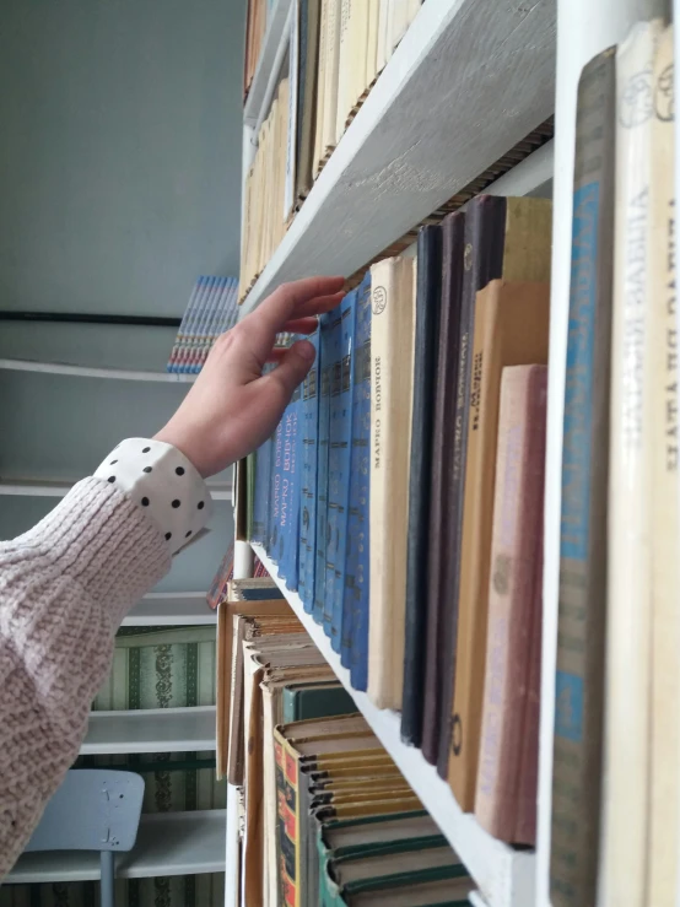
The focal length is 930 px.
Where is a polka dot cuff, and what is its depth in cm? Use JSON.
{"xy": [161, 486], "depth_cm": 60.3}
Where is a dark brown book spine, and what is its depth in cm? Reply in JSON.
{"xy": [471, 284], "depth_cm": 37.1}
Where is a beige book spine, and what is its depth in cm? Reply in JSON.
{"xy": [492, 350], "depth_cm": 34.8}
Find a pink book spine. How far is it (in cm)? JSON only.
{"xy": [516, 613], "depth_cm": 33.3}
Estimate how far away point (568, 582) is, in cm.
29.7
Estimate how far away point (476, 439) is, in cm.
35.2
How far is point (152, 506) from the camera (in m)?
0.600
